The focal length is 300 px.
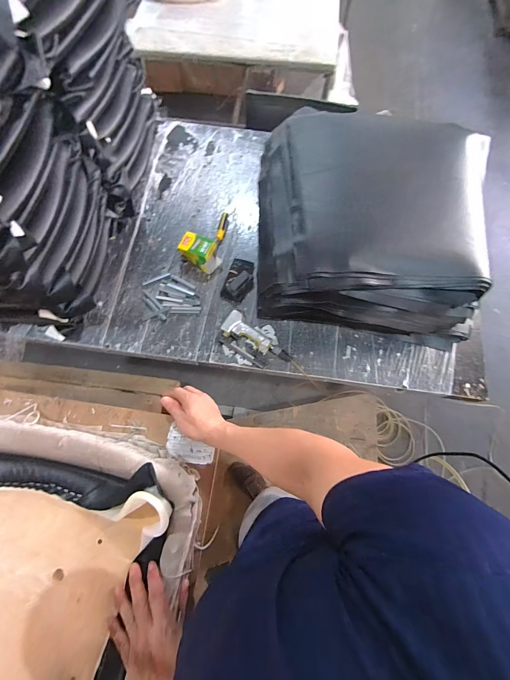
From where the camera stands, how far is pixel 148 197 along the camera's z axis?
3.935 ft

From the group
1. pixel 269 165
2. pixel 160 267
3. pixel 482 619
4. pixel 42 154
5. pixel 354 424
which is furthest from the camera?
pixel 354 424

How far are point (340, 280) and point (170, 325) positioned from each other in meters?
0.574

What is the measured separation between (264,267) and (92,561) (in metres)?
0.772

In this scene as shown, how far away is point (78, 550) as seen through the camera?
1.665 ft

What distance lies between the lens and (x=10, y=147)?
64.0 centimetres

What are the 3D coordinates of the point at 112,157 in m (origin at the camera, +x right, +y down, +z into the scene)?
(-0.480, -0.614, 1.021)

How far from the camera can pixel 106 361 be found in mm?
1759

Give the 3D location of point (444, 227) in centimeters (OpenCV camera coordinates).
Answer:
(49.0, -28.9, 78.0)

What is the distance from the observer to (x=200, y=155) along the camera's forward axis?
1267mm

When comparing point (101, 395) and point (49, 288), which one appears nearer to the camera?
point (49, 288)

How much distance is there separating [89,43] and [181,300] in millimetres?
733

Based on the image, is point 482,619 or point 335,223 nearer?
point 482,619

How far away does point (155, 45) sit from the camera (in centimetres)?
164.9

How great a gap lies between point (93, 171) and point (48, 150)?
0.226 meters

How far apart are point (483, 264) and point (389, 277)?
10.17 inches

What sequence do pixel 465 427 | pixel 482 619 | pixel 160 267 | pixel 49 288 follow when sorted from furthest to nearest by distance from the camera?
pixel 465 427 > pixel 160 267 > pixel 49 288 > pixel 482 619

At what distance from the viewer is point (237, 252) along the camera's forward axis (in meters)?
1.133

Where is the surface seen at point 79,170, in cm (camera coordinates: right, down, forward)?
(-52.5, -50.6, 90.5)

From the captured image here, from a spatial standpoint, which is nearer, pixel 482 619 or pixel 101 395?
pixel 482 619

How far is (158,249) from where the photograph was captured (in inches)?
44.44

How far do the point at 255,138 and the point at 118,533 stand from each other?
4.749ft

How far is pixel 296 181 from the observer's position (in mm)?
869
